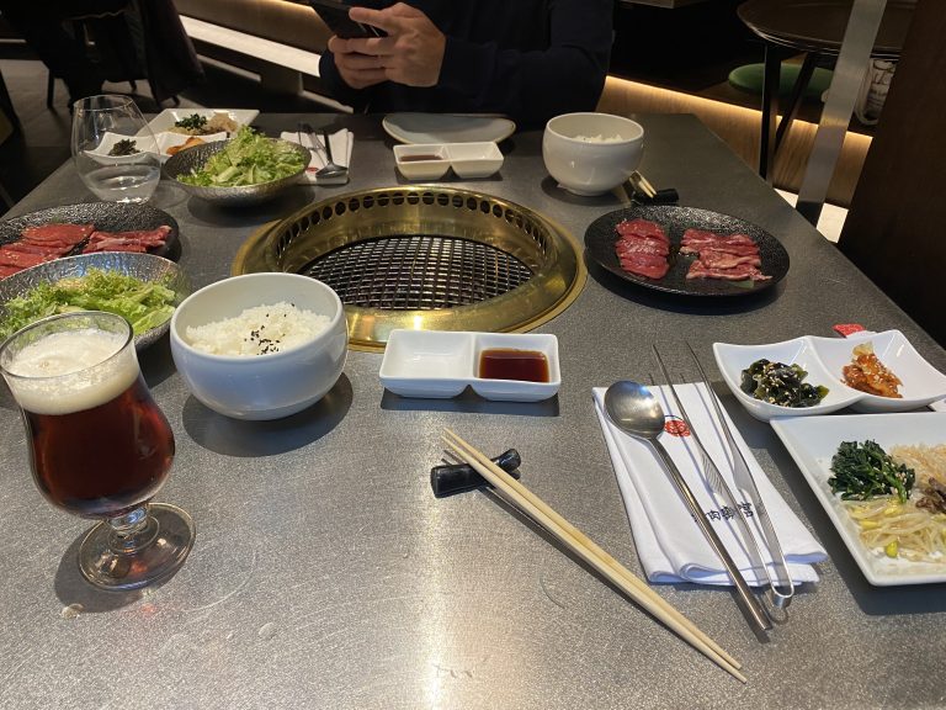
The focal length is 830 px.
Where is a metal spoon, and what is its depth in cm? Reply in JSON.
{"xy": [649, 428], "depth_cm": 51.6}
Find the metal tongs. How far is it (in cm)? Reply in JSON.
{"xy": [745, 486], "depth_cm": 47.9}
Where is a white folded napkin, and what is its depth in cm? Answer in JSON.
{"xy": [673, 515], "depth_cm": 46.4}
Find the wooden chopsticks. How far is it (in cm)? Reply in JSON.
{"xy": [591, 555], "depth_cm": 44.1}
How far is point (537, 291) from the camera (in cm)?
65.4
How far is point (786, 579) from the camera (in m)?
0.427
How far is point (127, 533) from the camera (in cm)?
45.5
